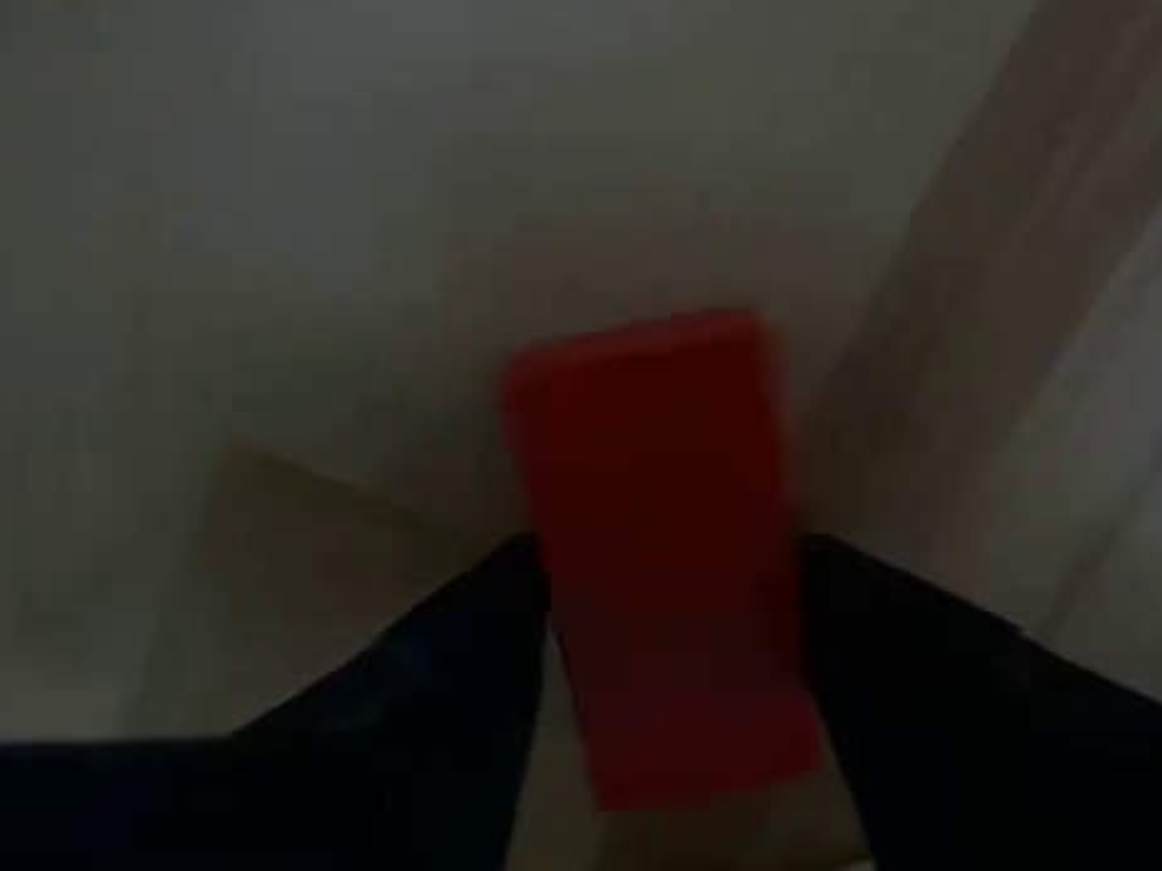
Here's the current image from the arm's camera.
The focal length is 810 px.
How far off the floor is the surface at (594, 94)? around 0.0 centimeters
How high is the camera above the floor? around 9.6 centimeters
